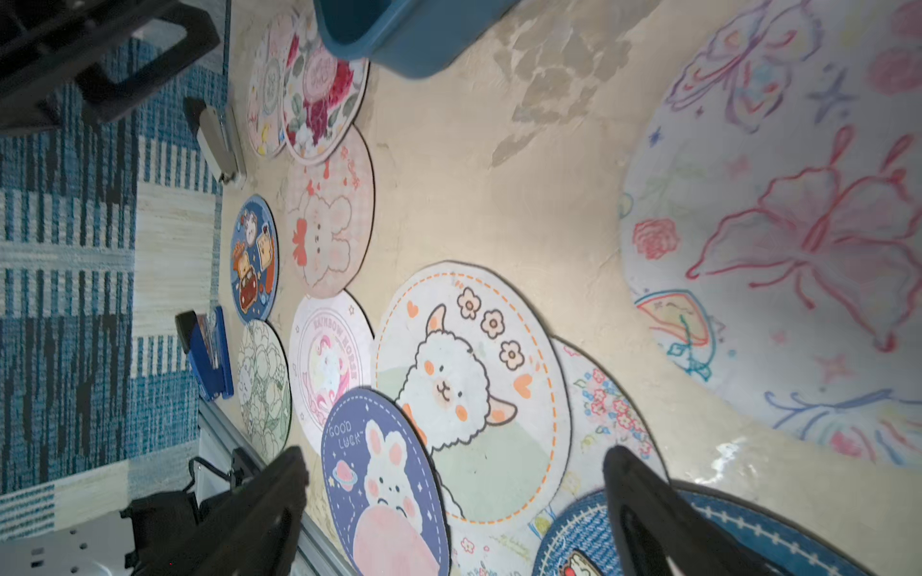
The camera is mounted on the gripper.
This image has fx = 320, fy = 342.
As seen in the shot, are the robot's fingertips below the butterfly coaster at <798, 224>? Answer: yes
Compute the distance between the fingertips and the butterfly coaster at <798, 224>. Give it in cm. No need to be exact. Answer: approx. 16 centimeters
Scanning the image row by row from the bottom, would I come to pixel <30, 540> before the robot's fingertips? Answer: yes
